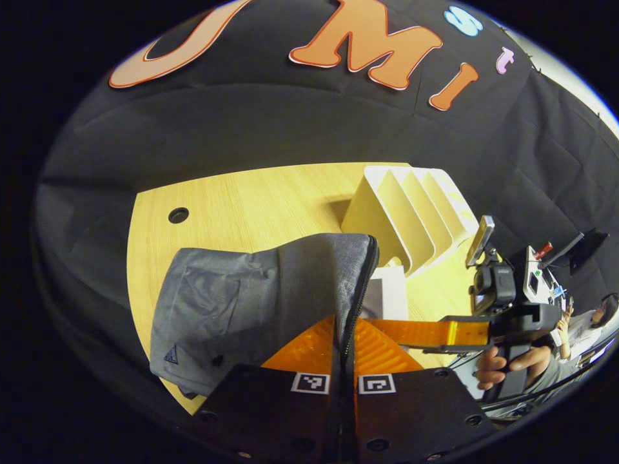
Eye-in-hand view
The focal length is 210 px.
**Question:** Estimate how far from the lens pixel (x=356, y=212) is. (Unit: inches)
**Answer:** About 17.8 inches.

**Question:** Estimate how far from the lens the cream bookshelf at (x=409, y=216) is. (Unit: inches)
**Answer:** About 15.5 inches.

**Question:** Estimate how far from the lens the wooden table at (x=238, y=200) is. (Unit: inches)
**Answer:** About 20.3 inches.

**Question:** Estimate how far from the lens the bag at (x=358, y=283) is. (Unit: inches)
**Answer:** About 5.4 inches.

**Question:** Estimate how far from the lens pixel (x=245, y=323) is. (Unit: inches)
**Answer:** About 11.3 inches.

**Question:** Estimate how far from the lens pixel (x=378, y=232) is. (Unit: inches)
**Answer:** About 15.4 inches.

